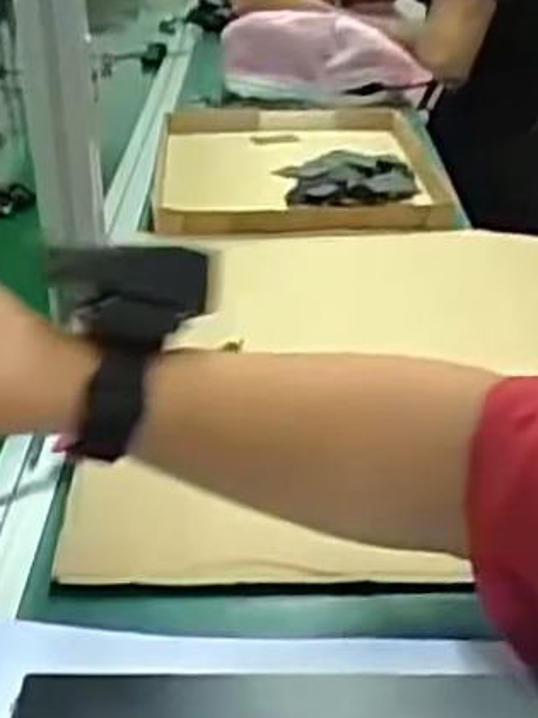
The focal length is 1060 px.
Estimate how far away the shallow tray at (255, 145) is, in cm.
101.1
